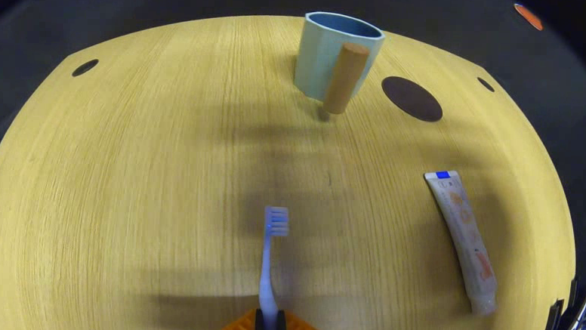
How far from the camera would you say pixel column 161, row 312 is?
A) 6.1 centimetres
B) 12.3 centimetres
B)
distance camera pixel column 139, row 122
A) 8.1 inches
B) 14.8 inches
A)
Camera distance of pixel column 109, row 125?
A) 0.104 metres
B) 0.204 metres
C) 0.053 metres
B)
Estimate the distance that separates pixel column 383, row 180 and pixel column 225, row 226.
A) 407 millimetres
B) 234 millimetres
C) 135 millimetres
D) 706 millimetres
C)
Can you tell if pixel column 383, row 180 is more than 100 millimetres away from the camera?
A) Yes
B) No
A)
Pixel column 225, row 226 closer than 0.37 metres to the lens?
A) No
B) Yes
B)
